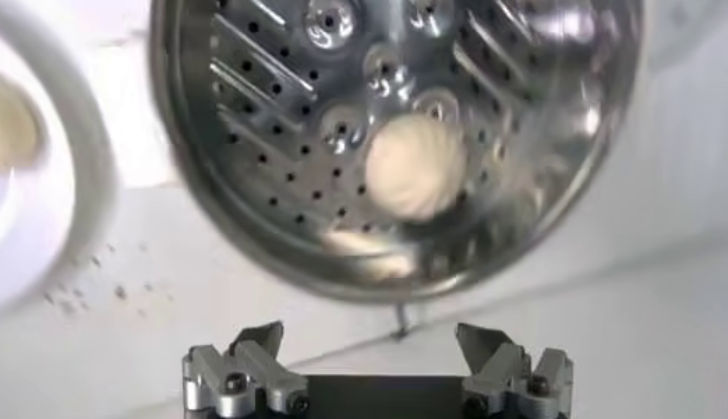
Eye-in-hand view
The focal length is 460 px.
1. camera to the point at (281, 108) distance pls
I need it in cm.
33.2
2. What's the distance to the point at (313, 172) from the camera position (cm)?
35.2
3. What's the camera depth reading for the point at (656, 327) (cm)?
46.9
